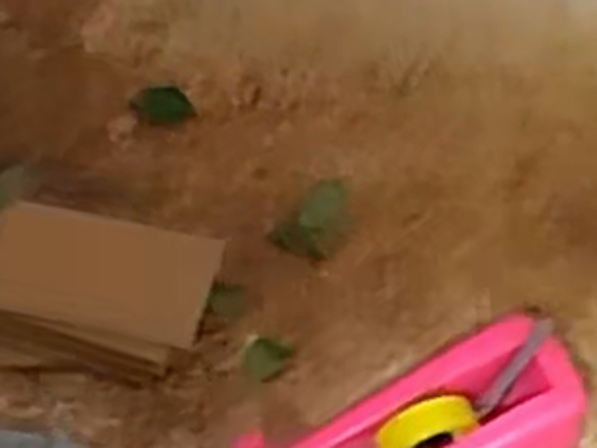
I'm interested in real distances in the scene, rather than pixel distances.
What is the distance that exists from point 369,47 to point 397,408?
33.2 cm

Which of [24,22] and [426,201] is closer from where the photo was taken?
[426,201]

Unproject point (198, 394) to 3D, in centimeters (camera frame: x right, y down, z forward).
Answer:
(-6.0, 10.2, 80.6)

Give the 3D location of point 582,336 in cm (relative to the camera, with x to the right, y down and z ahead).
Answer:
(18.0, 7.1, 84.1)

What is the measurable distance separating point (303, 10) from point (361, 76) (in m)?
0.083

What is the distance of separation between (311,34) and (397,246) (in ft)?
0.616

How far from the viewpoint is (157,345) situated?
0.787m

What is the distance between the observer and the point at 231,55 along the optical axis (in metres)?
0.938

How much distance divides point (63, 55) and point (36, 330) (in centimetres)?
23.7

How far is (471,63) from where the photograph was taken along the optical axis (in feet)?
3.108

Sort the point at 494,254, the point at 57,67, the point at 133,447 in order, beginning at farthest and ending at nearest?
the point at 57,67, the point at 494,254, the point at 133,447

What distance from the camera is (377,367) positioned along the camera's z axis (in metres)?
0.798

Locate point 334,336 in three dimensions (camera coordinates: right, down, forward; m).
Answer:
(0.022, 0.069, 0.817)

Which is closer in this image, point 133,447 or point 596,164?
point 133,447

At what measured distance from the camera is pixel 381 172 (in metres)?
0.846

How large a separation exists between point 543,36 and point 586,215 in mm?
164

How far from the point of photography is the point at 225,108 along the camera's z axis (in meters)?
0.912

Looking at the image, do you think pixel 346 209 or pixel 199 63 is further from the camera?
pixel 199 63

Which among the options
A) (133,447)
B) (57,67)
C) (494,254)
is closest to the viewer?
(133,447)

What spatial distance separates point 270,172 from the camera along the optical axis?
0.886 metres

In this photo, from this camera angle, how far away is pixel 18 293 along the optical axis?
806 mm

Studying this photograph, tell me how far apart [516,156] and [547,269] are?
0.278 feet

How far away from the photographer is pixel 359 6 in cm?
97.5
